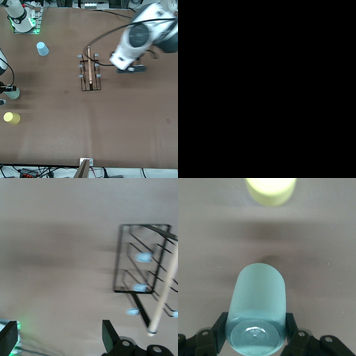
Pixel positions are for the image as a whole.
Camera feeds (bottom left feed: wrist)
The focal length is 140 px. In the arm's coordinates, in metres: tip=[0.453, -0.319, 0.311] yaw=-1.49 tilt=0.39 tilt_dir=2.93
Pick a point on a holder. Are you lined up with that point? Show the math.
Holder: pixel (150, 271)
Spot straight below the gripper: (78, 242)
Offset right in the image ≈ 0.232 m
Offset up in the image ≈ -0.087 m
Image right, in the arm's axes = (cos(yaw), sin(yaw)) = (cos(-1.49), sin(-1.49)) = (0.081, -0.997)
Image up, in the arm's axes = (-sin(yaw), cos(yaw)) = (0.997, 0.081)
Move = offset right × image right + offset up × image up = 0.232 × (0.081, -0.997) + (-0.087) × (0.997, 0.081) = (-0.068, -0.238) m
Target = tip + move = (0.453, -0.319) + (-0.068, -0.238) = (0.385, -0.557) m
Length of the move = √((-0.068)² + (-0.238)²) = 0.248 m
Lined up (within 0.02 m)? 0.248 ≥ 0.02, so no
